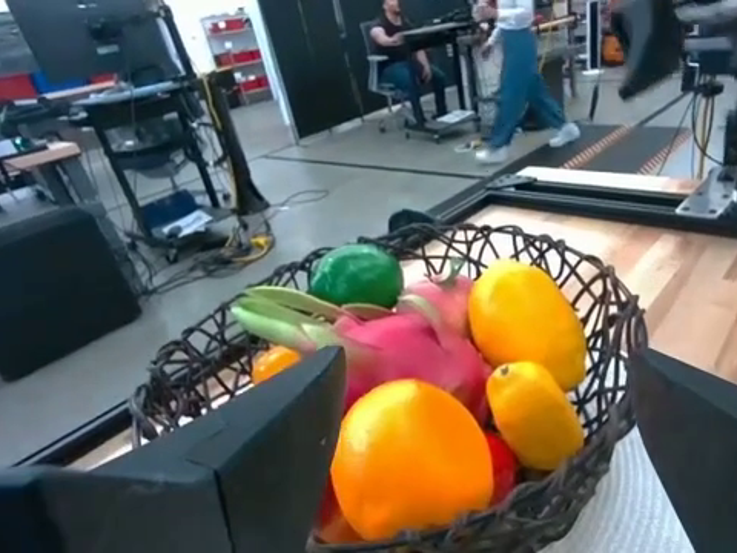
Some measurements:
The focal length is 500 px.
1. How far to the left or right of where the gripper is pointing is the orange fruit at pixel (413, 467)?
1. left 2 cm
2. right 2 cm
1
2. Robot self-check: advance 31 cm in gripper direction; still short of the basket at pixel (204, 358)?
1. Yes
2. No
2
3. Measured only along the gripper's pointing direction, how far away from the fingertips is the orange fruit at pixel (413, 467)?
1. 3 cm
2. 7 cm
2
4. wrist camera vertical offset from the tool axis to the orange fruit at pixel (413, 467)
1. down 8 cm
2. up 8 cm
1
5. For the basket at pixel (204, 358), what's the left/right correction for the gripper?
1. left 18 cm
2. right 18 cm
1
